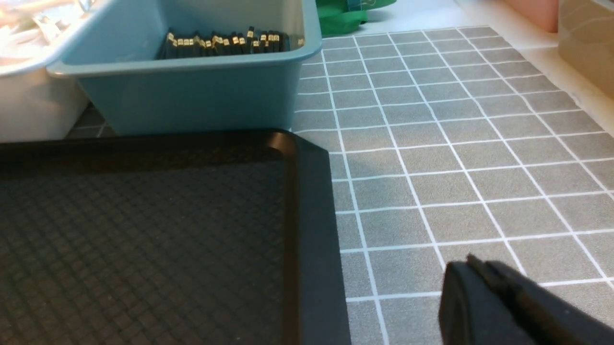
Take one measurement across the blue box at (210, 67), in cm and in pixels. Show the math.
Physical size: about 20.3 cm
Endpoints: (48, 67), (300, 67)
Apparent size = 300 - 48 = 252 px
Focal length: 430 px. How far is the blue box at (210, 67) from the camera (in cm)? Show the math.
Distance from the camera = focal length * physical size / apparent size = 430 * 20.3 / 252 = 34.6 cm
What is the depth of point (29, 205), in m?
0.359
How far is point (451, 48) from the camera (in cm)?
57.2
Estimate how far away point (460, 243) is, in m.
0.315
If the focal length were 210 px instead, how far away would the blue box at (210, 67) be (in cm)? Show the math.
Distance from the camera = focal length * physical size / apparent size = 210 * 20.3 / 252 = 16.9 cm
